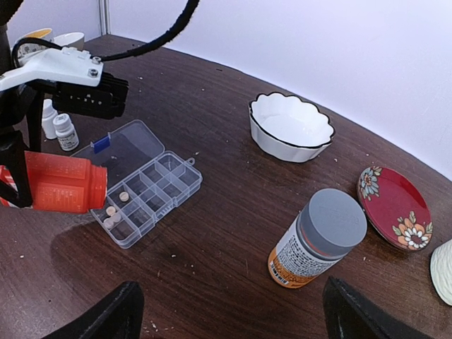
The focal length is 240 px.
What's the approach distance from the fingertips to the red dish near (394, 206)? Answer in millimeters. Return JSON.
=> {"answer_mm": 202}
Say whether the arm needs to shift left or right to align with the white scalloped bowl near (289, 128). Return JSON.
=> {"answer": "right"}
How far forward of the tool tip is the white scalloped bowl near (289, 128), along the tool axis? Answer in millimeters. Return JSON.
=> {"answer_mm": 326}
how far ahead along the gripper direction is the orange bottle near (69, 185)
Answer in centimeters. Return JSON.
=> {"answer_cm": 8.9}
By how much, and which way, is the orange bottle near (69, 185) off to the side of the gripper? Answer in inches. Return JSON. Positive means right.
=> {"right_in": -5.4}
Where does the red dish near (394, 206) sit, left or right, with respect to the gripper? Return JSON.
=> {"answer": "right"}
